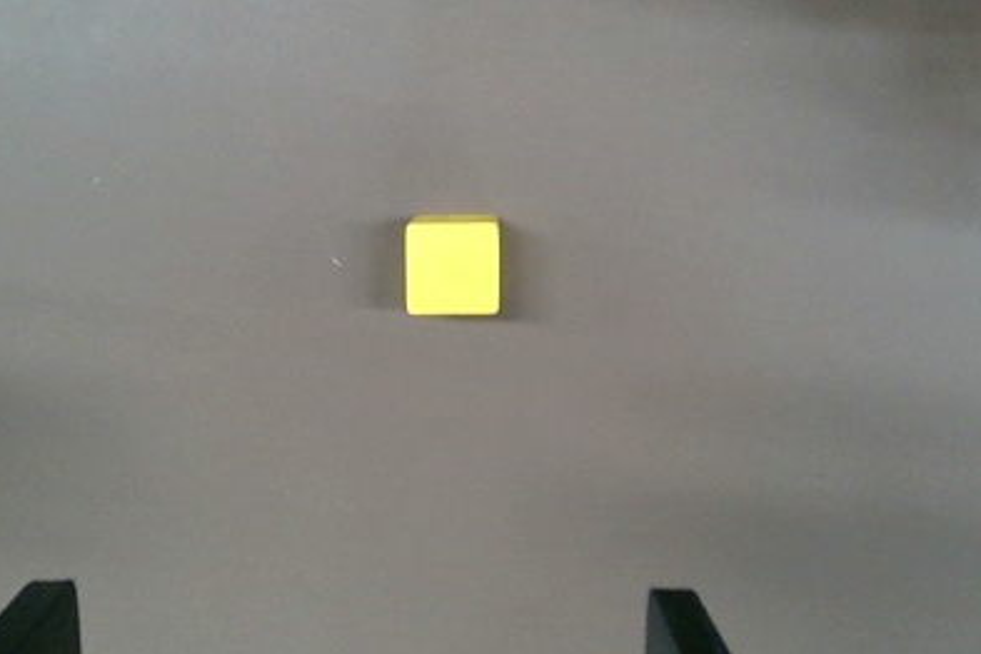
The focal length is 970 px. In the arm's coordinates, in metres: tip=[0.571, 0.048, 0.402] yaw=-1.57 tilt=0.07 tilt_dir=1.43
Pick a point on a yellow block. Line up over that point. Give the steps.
Yellow block: at (455, 250)
Going straight down, the gripper lands at: (455, 300)
Error right in the image ≈ 0.001 m
Error up in the image ≈ 0.027 m
Image right, in the arm's axes = (cos(yaw), sin(yaw)) = (cos(-1.57), sin(-1.57)) = (0.001, -1.000)
Image up, in the arm's axes = (-sin(yaw), cos(yaw)) = (1.000, 0.001)
Move = error right · image right + error up · image up = 0.001 · (0.001, -1.000) + 0.027 · (1.000, 0.001) = (0.027, -0.001) m
New position = tip + move = (0.571, 0.048) + (0.027, -0.001) = (0.598, 0.047) m
Length of the move = √(0.027² + (-0.001)²) = 0.027 m
Lined up before the move (within 0.02 m)? 0.027 ≥ 0.02, so no
